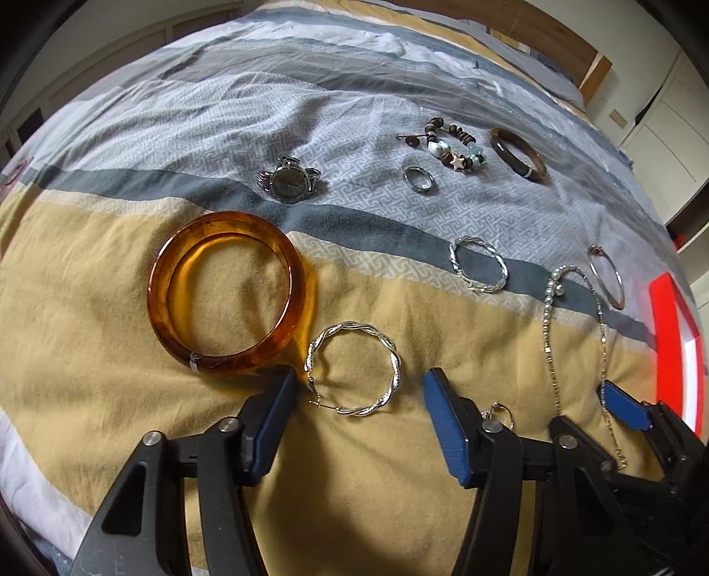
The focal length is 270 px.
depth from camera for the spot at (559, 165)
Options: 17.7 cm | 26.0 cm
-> 26.0 cm
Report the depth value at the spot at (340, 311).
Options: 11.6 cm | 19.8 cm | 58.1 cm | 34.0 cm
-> 11.6 cm
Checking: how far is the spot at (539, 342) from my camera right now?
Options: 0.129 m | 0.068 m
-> 0.129 m
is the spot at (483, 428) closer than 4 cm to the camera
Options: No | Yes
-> No
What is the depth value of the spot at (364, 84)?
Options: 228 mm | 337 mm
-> 228 mm
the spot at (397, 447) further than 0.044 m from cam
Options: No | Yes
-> Yes
